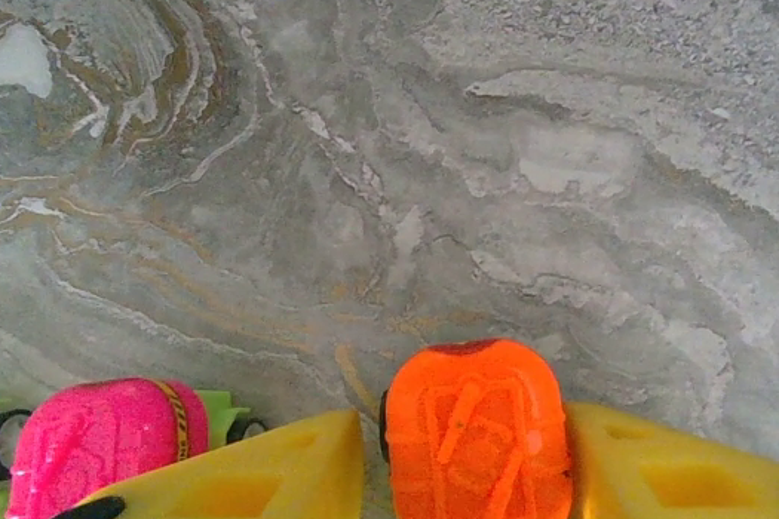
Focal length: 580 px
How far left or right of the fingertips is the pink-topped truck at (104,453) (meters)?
0.052m to the left

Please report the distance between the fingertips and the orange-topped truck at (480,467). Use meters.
0.016m

